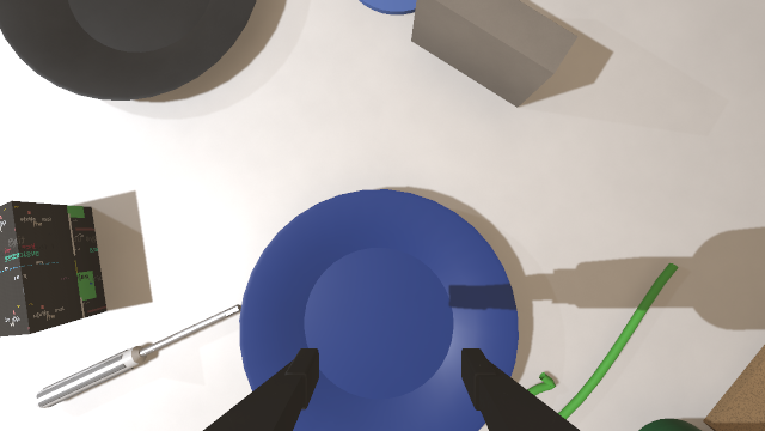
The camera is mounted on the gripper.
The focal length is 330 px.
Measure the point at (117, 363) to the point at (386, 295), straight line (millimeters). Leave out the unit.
191
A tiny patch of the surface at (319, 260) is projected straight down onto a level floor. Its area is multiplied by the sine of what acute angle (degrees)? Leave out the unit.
67
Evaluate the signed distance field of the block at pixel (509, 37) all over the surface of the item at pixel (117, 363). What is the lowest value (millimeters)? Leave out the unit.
231
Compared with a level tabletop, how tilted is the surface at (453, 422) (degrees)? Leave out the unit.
19
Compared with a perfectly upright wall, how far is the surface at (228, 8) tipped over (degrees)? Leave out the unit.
71
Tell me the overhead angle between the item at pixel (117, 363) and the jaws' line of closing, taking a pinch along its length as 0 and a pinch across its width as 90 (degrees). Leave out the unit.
25
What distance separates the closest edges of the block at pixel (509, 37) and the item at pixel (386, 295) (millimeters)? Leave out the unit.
94
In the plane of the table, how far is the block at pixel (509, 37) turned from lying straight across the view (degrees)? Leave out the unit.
33
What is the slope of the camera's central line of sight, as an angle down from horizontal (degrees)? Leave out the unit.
88
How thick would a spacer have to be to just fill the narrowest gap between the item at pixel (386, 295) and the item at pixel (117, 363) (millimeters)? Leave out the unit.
10
